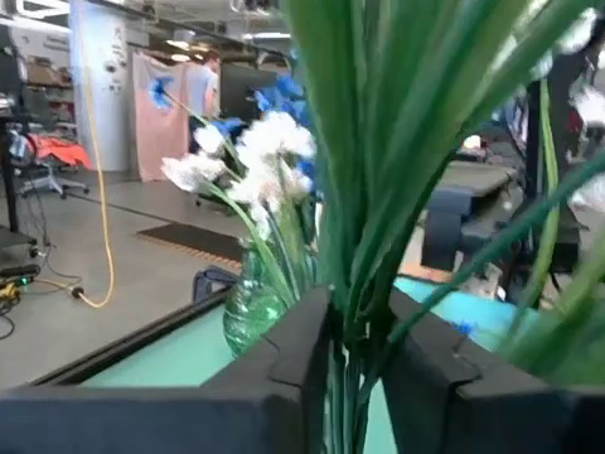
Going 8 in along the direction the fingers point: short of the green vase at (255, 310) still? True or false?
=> True.
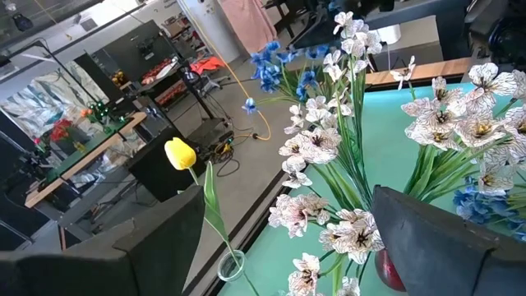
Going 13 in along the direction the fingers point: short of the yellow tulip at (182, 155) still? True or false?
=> False.
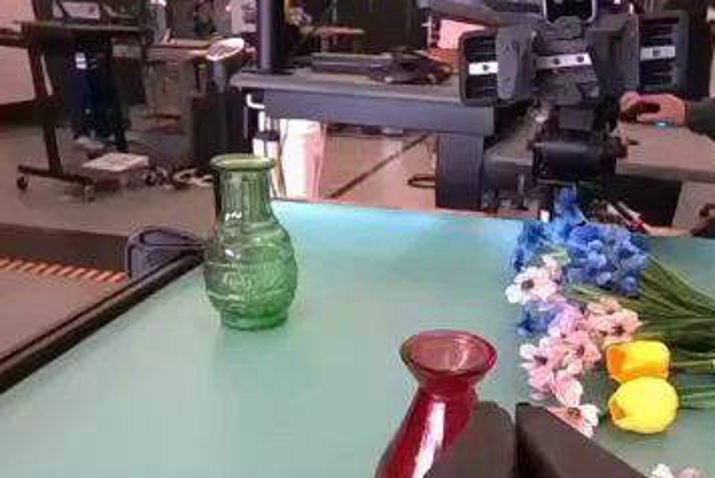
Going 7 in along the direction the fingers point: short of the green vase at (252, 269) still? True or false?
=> True.
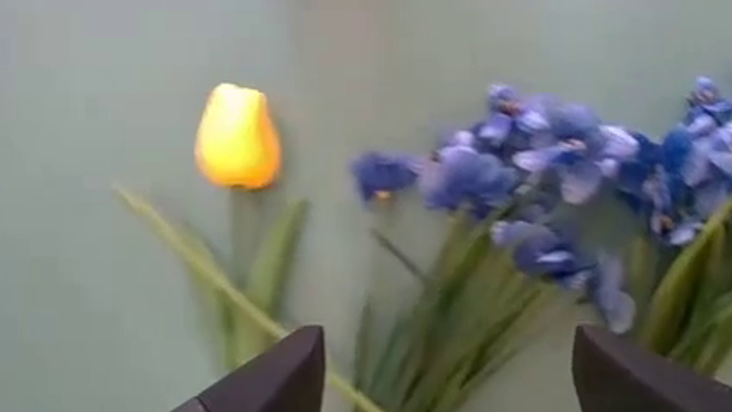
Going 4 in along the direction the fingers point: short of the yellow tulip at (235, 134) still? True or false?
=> True.
